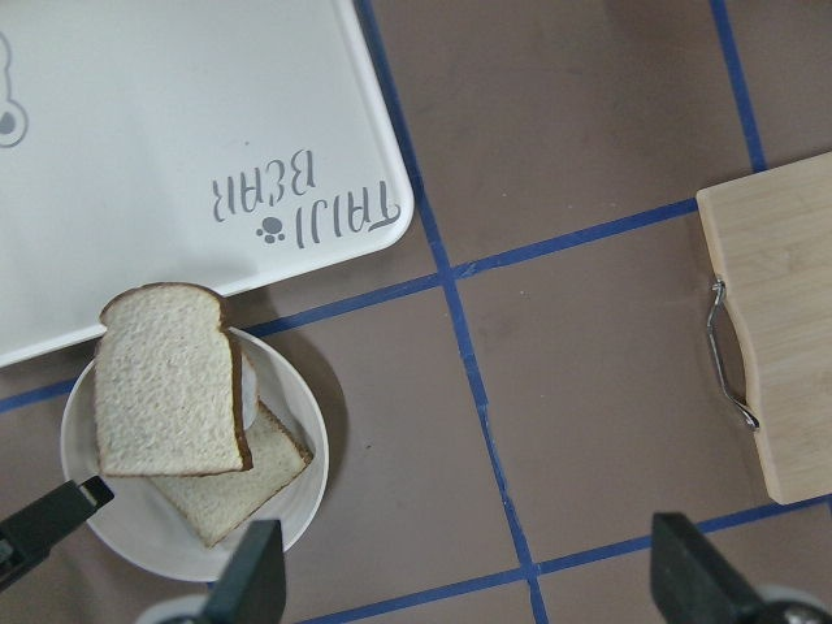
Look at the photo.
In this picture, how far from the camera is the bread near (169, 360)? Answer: About 0.416 metres
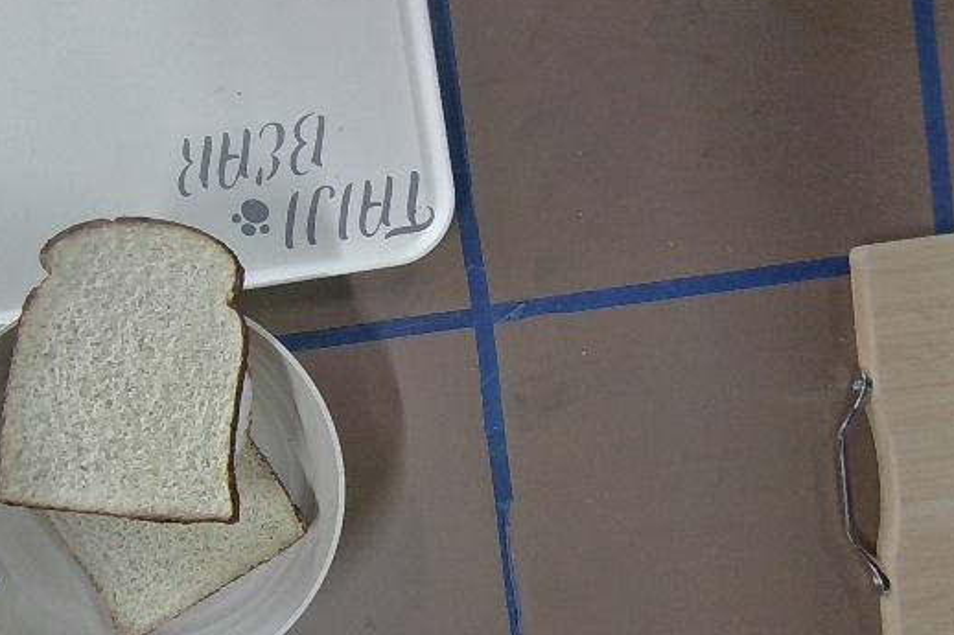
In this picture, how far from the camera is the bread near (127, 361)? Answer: About 0.379 metres
